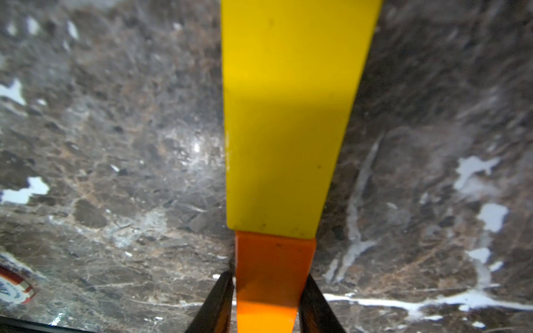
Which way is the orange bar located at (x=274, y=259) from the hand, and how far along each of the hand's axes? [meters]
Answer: 0.003 metres right, then 0.030 metres up, then 0.015 metres back
